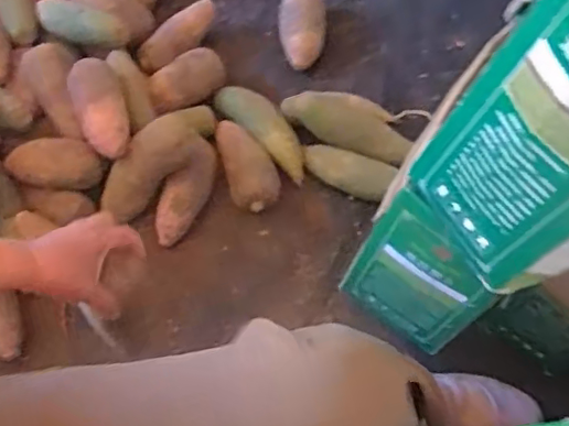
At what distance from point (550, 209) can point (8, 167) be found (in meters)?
0.678

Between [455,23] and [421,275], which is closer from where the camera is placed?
[421,275]

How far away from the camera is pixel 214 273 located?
89.0 centimetres

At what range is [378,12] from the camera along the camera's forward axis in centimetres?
114.9

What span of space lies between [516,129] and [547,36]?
0.067m

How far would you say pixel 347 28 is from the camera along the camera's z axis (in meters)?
1.132

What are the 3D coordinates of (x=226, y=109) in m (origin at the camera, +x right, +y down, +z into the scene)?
(-0.092, -0.160, 0.963)

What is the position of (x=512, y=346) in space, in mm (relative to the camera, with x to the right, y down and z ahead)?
(292, 174, 820)

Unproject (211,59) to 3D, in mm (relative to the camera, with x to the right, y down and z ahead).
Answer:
(-118, -241, 983)

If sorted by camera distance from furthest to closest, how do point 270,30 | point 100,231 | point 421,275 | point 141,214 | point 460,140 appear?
point 270,30, point 141,214, point 421,275, point 100,231, point 460,140

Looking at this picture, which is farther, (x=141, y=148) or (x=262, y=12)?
(x=262, y=12)

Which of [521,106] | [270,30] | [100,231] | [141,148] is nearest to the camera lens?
[521,106]

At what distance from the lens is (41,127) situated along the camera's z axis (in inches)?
37.78

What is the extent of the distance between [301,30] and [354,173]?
27.0 centimetres

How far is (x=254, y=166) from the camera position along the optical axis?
0.900m

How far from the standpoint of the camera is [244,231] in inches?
36.11

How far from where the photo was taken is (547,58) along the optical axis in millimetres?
414

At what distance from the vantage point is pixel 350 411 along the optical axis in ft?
1.228

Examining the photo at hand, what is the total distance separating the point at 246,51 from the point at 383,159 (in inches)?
13.41

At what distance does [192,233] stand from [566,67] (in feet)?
1.993

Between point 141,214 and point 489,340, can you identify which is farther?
point 141,214

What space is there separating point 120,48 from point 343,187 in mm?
408

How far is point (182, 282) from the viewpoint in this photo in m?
0.882
